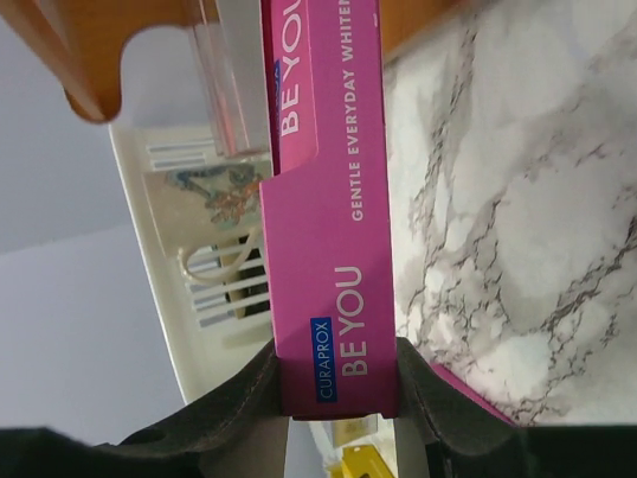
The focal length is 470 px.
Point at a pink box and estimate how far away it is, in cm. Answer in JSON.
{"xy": [329, 214], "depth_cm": 11.5}
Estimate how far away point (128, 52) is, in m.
0.522
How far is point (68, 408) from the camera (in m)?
0.760
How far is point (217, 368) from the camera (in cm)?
54.2
